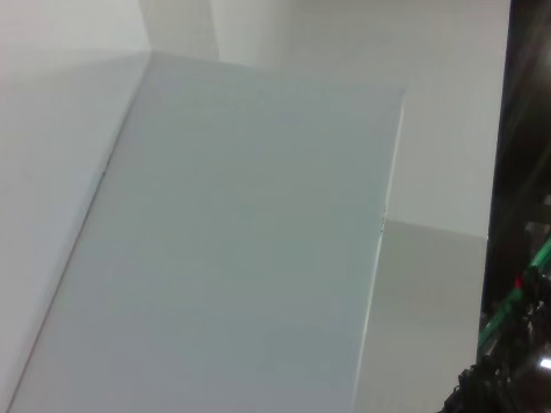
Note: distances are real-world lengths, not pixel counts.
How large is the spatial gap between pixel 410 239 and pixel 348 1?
101.3 centimetres

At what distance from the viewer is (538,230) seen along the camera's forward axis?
6184mm

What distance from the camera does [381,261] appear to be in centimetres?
217.9

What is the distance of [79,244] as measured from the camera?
909 millimetres

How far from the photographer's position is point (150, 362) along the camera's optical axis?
0.836 m

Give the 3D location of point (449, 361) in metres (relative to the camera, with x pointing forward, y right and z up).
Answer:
(2.023, 0.492, -0.440)

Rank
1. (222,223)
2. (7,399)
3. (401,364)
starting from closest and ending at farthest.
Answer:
1. (7,399)
2. (222,223)
3. (401,364)

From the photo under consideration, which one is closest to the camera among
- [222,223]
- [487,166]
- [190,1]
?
[222,223]

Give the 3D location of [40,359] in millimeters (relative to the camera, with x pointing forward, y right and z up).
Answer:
(833, -281, -182)

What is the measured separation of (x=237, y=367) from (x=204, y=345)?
0.157ft

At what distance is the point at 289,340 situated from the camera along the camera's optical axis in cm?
85.5

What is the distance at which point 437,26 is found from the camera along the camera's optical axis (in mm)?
2652

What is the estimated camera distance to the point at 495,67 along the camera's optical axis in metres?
2.556

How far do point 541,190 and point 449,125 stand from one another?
355.9 centimetres

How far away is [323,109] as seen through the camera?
3.391 feet

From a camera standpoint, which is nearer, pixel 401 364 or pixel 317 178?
pixel 317 178

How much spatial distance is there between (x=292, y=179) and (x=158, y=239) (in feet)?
0.662

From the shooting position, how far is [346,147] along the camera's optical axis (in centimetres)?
100.0

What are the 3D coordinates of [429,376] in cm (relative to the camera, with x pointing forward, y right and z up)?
(199.9, 43.2, -47.8)

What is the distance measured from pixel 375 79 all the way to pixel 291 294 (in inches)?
69.46

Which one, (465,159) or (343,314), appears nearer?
(343,314)

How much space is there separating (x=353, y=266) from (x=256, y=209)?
0.149 meters

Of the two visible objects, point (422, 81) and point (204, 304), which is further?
point (422, 81)
